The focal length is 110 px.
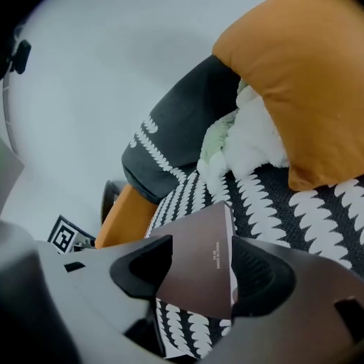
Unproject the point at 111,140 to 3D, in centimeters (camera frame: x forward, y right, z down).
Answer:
(54.5, -40.3, -23.0)

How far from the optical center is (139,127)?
1.426 ft

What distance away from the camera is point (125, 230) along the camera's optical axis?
0.430 meters

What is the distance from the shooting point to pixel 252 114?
0.177 m

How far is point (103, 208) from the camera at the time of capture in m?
0.504

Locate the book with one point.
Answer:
(200,250)

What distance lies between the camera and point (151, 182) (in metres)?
0.530

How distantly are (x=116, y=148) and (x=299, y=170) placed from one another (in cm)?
74.4

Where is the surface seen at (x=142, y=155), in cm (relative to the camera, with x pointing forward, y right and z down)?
(47.7, -18.0, -11.6)

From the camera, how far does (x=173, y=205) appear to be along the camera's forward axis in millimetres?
395

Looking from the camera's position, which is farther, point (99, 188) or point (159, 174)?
point (99, 188)

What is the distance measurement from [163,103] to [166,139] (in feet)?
0.442

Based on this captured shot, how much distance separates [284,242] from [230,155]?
19.8 cm

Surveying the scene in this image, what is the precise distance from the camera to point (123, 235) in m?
0.415

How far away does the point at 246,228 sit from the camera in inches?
5.98

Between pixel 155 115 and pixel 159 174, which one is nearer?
pixel 155 115

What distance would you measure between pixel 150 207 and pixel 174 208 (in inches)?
9.19
